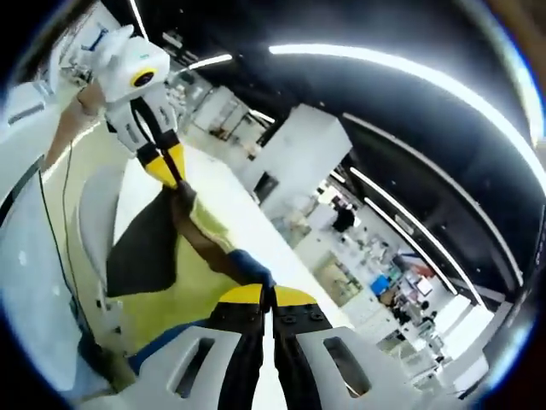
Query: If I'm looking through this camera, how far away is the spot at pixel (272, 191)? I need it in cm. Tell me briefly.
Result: 321cm or so.
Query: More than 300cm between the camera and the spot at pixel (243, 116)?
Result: Yep.
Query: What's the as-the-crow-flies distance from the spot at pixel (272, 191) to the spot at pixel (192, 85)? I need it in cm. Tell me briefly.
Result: It's about 605cm.
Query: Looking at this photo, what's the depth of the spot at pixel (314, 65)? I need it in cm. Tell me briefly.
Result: I'd say 215cm.
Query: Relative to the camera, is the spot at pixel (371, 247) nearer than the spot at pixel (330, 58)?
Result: Nope.
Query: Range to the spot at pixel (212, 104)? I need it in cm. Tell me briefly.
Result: That's 609cm.
